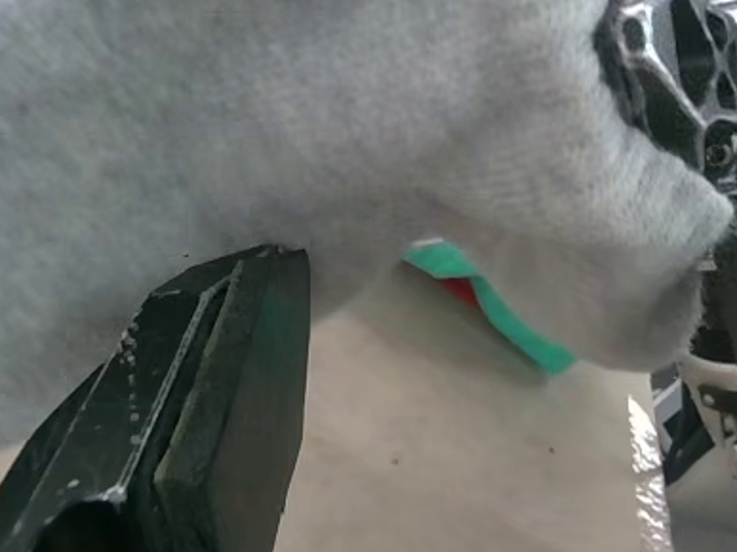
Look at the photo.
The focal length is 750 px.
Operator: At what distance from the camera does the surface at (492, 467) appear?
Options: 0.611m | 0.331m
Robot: 0.331m
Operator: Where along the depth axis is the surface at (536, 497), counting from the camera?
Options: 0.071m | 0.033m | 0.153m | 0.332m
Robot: 0.332m
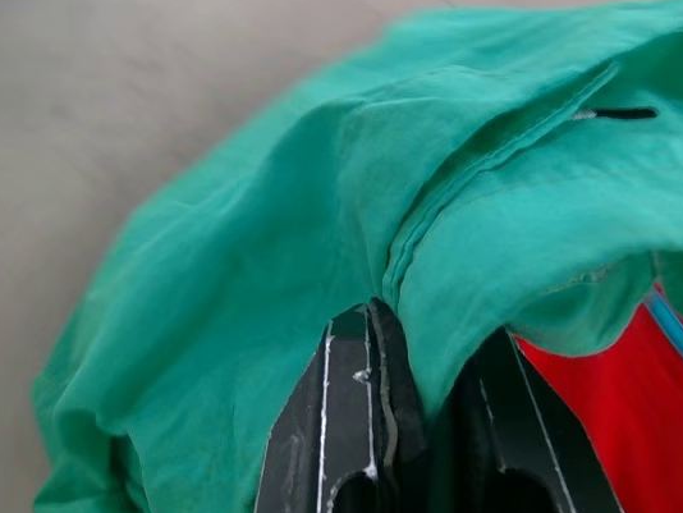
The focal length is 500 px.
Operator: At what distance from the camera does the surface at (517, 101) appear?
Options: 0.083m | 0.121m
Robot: 0.083m
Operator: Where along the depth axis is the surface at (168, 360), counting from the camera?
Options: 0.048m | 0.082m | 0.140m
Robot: 0.140m
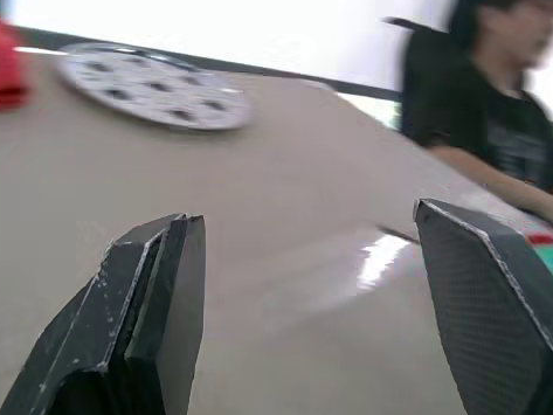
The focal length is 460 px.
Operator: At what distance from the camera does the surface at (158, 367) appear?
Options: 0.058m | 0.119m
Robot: 0.058m
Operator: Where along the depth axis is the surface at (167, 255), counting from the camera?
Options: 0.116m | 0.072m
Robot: 0.072m
